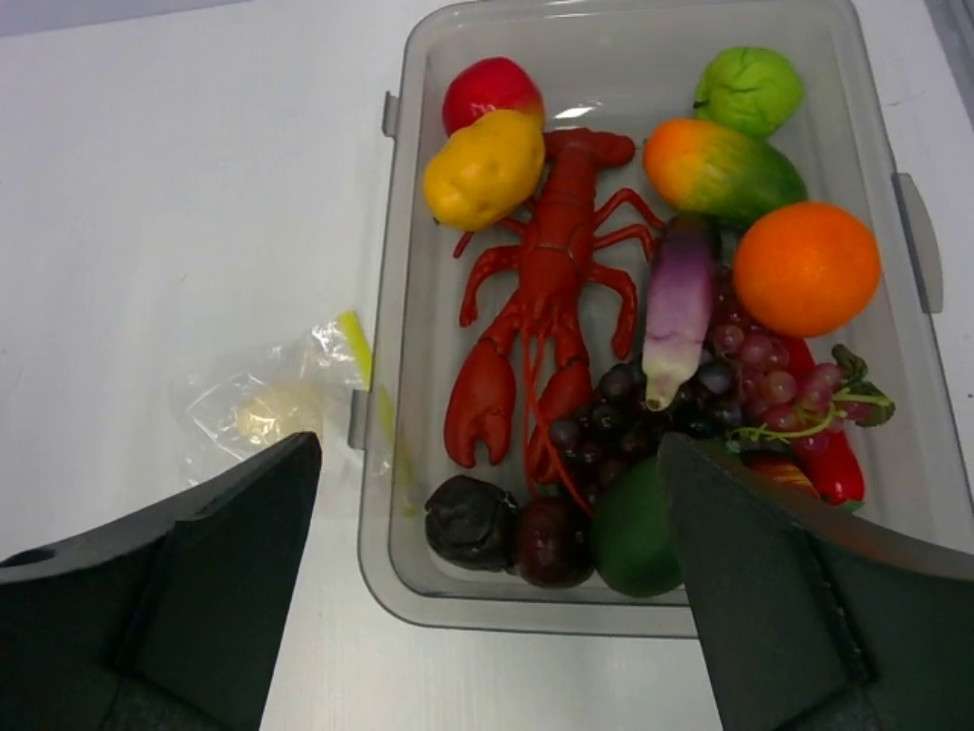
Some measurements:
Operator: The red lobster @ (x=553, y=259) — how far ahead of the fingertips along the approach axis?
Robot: 9.2 inches
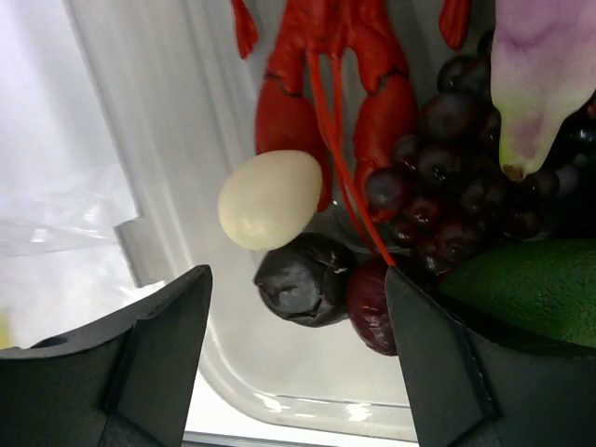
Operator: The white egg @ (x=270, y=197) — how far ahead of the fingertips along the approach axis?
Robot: 1.8 inches
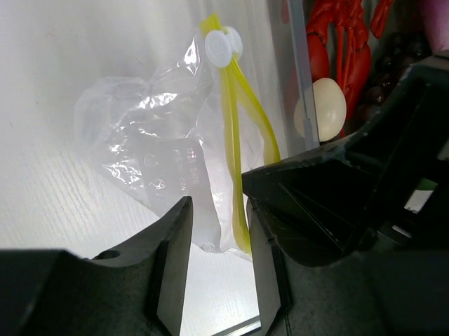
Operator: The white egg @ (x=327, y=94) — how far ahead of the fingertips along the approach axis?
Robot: 5.3 inches
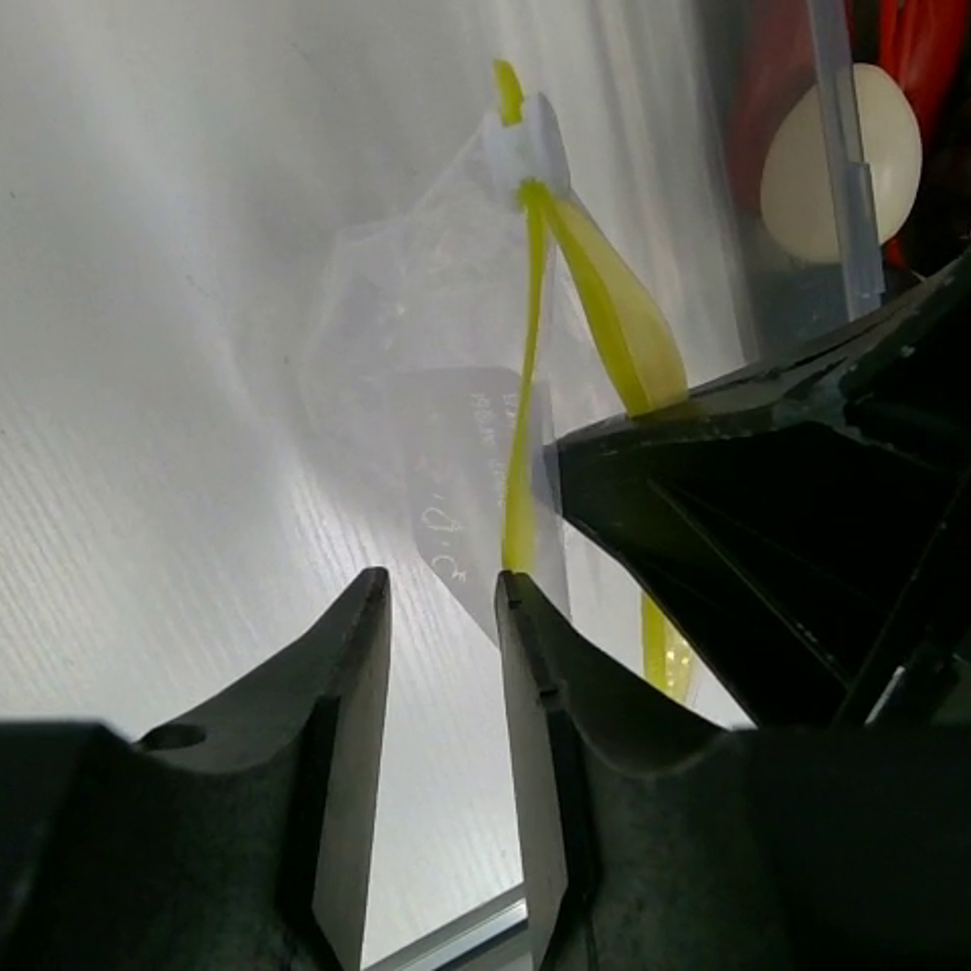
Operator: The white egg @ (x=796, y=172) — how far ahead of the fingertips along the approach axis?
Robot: 6.4 inches
